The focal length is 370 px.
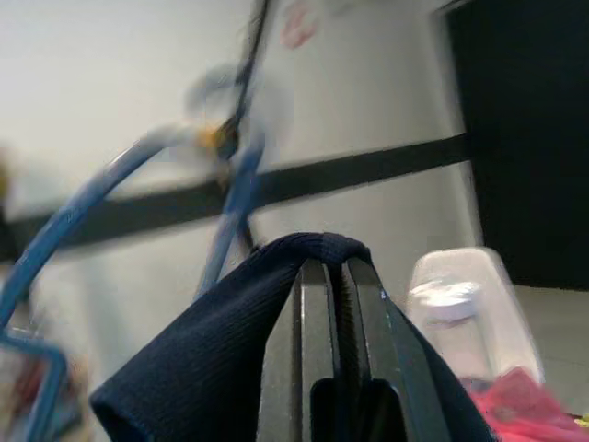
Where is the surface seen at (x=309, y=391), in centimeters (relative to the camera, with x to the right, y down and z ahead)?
(0.3, 3.0, 6.3)

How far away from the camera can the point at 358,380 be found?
0.220 ft

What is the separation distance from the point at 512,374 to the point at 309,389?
0.428m

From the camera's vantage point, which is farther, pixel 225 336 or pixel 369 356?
pixel 225 336

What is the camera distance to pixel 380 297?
0.265 feet

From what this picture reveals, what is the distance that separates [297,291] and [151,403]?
0.149 ft

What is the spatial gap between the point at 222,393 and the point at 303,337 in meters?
0.032

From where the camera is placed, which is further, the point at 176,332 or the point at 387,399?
the point at 176,332

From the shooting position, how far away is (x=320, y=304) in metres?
0.081

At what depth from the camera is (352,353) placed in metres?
0.071

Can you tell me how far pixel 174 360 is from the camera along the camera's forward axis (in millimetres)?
95

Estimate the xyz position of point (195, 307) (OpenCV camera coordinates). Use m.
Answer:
(-0.029, 0.027, 0.111)

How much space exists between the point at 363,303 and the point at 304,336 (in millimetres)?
15

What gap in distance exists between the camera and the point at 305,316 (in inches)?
3.06

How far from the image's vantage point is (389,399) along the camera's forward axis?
0.207 ft

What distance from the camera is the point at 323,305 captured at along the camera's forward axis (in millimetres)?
80

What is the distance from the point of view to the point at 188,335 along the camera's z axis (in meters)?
0.101

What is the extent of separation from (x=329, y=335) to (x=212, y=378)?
36mm

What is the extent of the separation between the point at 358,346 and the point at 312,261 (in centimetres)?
3.4

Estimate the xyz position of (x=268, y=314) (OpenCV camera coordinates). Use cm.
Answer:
(-0.7, 2.6, 9.8)

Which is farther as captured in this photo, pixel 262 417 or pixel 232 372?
pixel 232 372
